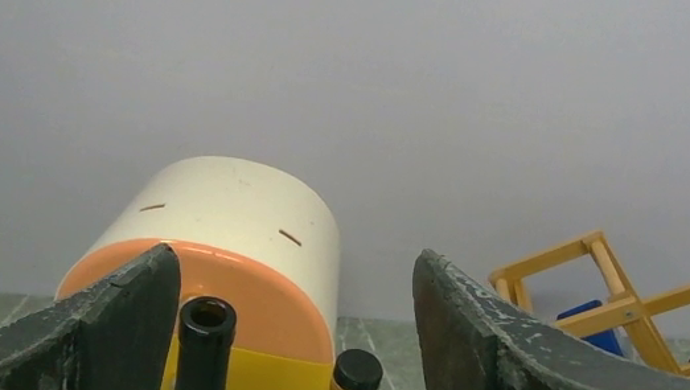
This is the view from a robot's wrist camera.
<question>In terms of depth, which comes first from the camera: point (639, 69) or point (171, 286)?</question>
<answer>point (171, 286)</answer>
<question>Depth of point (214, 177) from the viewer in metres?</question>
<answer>0.507 m</answer>
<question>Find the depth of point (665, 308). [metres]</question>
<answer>0.624 m</answer>
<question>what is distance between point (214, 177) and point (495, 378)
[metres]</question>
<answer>0.448 m</answer>
